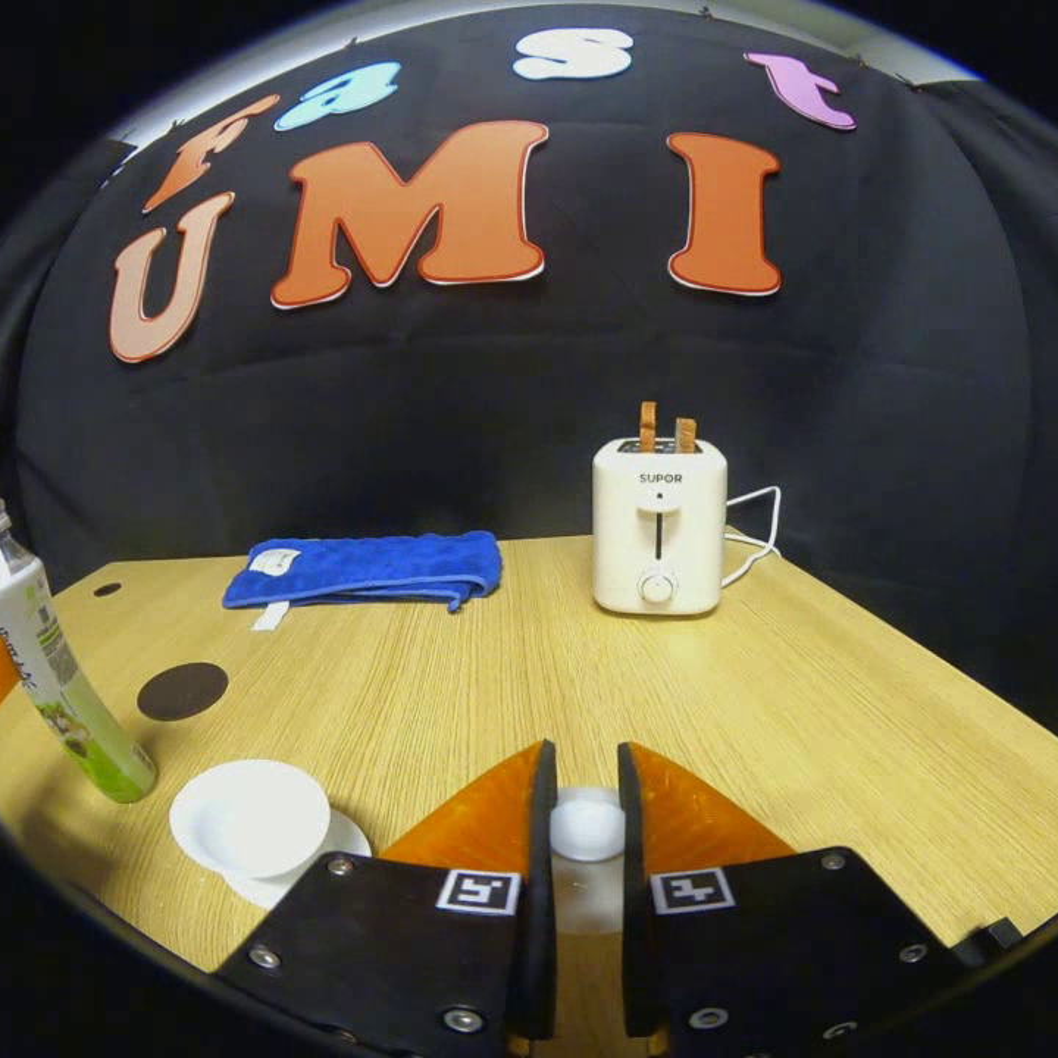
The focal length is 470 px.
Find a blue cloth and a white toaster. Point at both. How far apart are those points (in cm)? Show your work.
Blue cloth: pixel (429, 567), depth ≈ 54.3 cm
White toaster: pixel (657, 501), depth ≈ 40.8 cm
Offset across the image ≈ 25.7 cm
Depth offset = 54.3 - 40.8 = 13.5 cm
Total distance = √(offset across the image² + depth offset²) = √(25.7² + 13.5²) = 29.0 cm
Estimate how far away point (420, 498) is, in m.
0.658
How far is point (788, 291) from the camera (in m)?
0.541
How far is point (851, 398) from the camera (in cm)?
59.3
